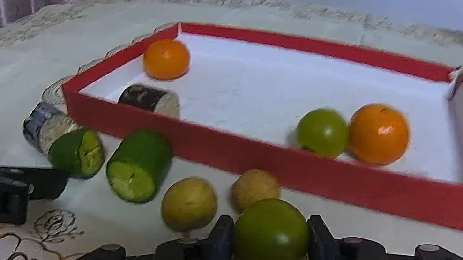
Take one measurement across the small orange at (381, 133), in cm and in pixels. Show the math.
Real size ≈ 4.0 cm
Endpoints: (348, 132), (409, 135)
Apparent size = √((409 - 348)² + (135 - 132)²) = 61 px
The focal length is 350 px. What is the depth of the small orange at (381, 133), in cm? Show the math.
Depth = focal length × real size / apparent size = 350 × 4.0 / 61 = 23.0 cm
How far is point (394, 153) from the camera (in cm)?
21.6
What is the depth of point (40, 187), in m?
0.164
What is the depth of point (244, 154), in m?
0.201
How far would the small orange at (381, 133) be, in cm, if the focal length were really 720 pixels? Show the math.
Depth = focal length × real size / apparent size = 720 × 4.0 / 61 = 47.2 cm
